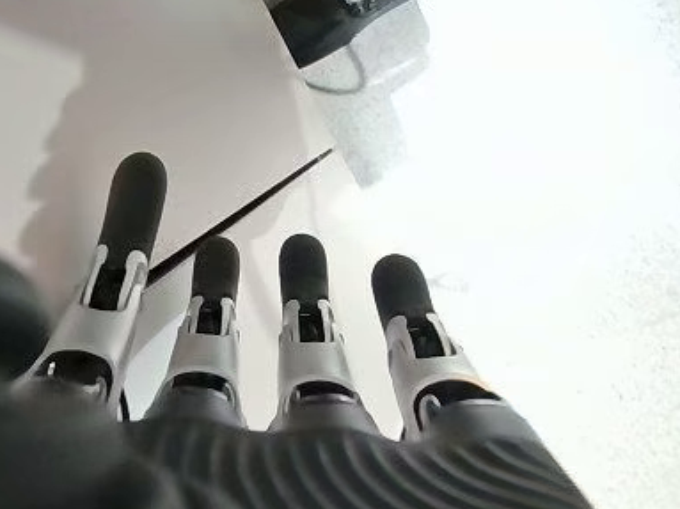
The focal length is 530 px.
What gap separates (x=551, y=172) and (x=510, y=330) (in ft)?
0.57

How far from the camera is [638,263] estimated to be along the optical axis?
1.975ft

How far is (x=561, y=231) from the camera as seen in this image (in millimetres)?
607

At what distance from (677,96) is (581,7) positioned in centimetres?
11.8

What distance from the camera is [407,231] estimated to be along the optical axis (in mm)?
633

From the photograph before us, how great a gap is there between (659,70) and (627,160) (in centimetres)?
8.2

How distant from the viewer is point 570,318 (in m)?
0.63

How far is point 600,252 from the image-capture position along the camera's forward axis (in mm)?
606

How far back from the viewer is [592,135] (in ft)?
1.91

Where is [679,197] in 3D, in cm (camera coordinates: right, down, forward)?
(31.1, -5.2, 58.1)

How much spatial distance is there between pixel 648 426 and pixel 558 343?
125 mm

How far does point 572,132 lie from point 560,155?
23 millimetres

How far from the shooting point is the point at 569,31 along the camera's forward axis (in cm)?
56.1

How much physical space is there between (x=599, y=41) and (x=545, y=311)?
0.27 meters

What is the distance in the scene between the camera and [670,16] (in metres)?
0.55

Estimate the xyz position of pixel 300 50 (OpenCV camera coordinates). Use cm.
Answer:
(-4.1, -21.1, 55.7)

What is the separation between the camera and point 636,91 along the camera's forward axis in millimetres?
565

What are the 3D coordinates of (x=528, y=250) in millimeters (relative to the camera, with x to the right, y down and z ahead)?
(193, -3, 618)
